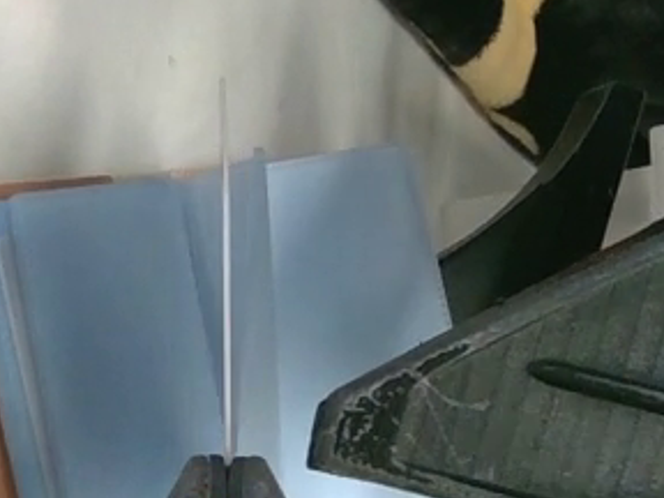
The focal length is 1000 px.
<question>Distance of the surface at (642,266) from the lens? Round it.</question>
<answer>16 centimetres</answer>
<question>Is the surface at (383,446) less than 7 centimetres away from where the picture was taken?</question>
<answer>No</answer>
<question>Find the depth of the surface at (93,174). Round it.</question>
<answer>21 centimetres</answer>
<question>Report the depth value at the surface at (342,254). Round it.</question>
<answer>23 centimetres</answer>
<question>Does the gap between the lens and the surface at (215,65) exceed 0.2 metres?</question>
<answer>Yes</answer>
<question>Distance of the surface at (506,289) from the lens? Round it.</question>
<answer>26 centimetres</answer>
